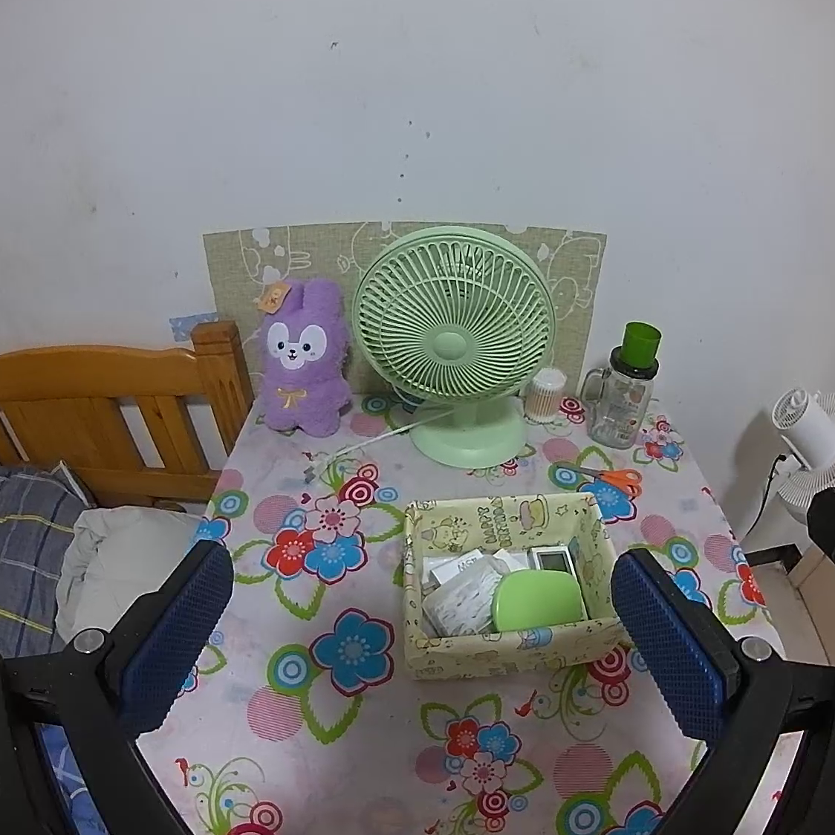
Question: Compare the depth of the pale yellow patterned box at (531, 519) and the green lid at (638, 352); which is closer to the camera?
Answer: The pale yellow patterned box is nearer.

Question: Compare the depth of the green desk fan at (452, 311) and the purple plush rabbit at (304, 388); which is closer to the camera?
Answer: The green desk fan is nearer.

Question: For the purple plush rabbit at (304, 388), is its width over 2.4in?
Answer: yes

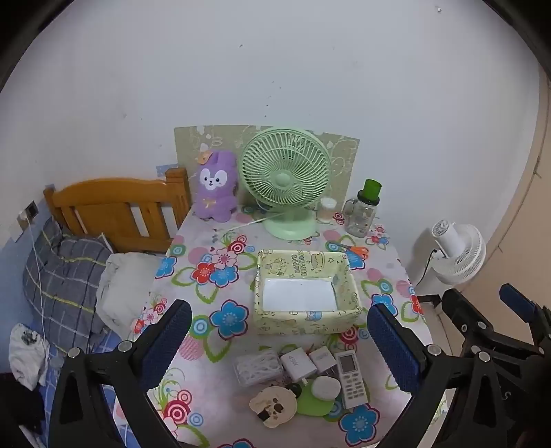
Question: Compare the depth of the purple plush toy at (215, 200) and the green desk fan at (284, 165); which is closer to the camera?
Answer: The green desk fan is nearer.

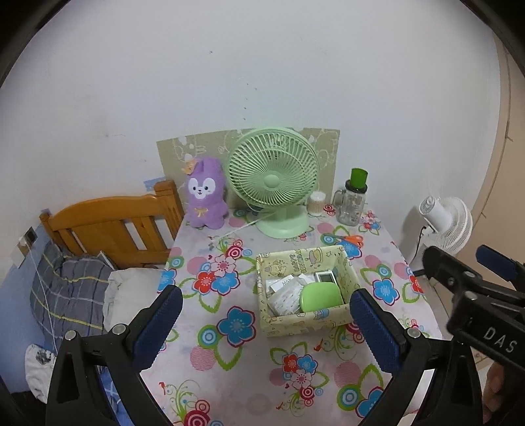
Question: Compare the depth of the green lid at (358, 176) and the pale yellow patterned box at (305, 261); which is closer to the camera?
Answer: The pale yellow patterned box is nearer.

